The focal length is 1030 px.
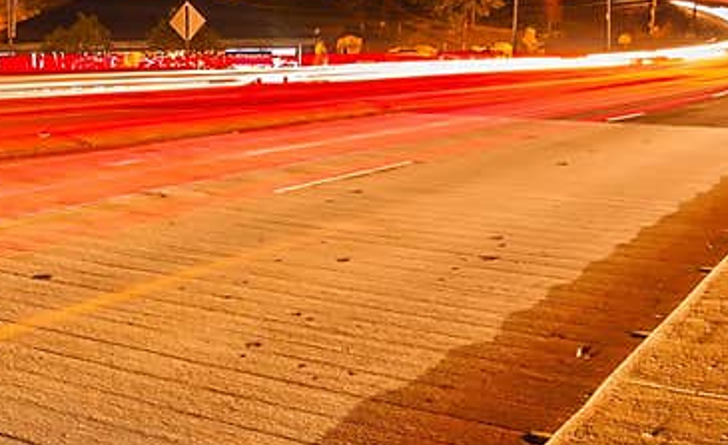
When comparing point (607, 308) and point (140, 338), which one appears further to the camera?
point (607, 308)

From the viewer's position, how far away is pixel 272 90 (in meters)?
37.8

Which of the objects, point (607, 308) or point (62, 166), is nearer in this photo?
point (607, 308)

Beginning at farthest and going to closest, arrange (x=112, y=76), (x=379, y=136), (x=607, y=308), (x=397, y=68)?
(x=397, y=68), (x=112, y=76), (x=379, y=136), (x=607, y=308)

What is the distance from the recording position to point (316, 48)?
64.3 m

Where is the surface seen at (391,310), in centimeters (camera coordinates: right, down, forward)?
(18, 62, 741)

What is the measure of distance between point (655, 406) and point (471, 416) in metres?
0.88

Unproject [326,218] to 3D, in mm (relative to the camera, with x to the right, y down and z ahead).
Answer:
(-424, -44, 11078)

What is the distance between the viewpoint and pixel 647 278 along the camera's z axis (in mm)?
8776

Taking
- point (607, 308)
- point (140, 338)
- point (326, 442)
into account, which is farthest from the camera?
point (607, 308)

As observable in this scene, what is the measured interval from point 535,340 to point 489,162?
388 inches

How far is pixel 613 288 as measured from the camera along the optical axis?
838 cm

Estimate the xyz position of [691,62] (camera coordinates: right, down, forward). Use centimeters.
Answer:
(2001, -994, 6777)

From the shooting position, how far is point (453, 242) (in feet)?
32.8

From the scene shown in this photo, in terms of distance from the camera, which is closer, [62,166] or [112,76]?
[62,166]

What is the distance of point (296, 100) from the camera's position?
30.9 m

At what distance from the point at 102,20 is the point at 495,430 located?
7050cm

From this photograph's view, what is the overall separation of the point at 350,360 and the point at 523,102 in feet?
86.0

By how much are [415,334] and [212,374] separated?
1592 millimetres

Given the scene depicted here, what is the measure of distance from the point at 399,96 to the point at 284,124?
36.0 feet

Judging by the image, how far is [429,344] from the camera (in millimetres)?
6639

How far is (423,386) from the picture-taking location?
5.82 meters

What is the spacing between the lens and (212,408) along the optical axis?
5261 millimetres
